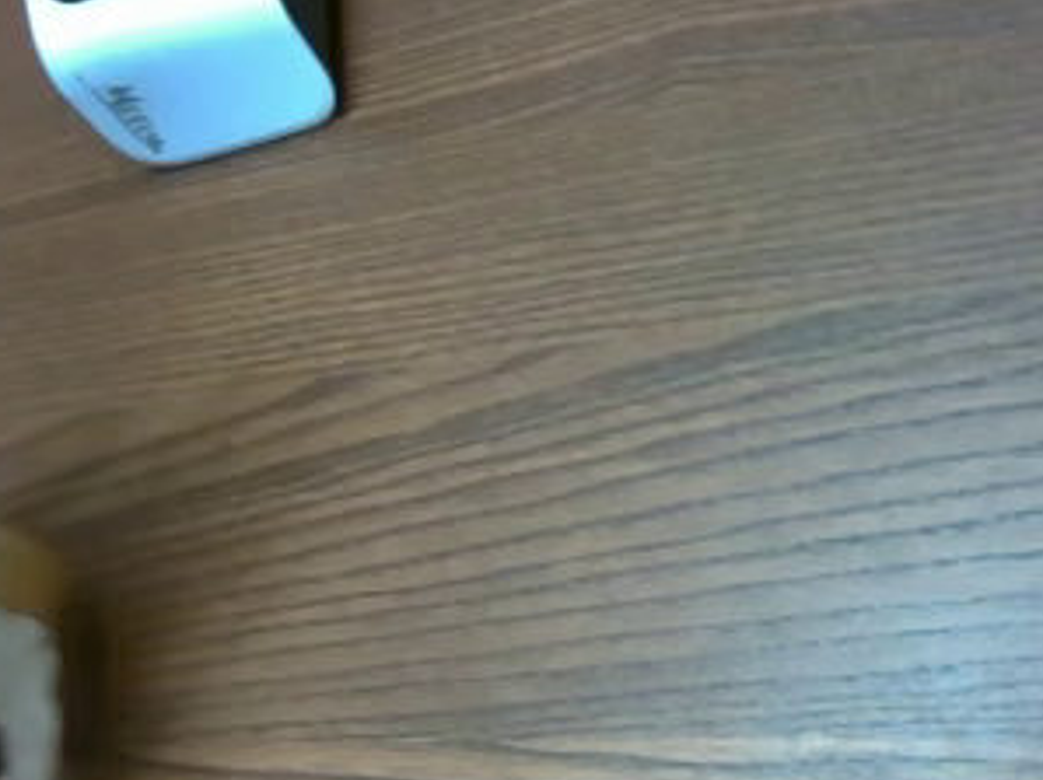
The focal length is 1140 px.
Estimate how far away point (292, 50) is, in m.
0.364
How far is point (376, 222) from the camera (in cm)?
38.2
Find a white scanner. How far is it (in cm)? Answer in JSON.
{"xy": [183, 22], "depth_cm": 35.3}
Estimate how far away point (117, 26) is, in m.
0.357
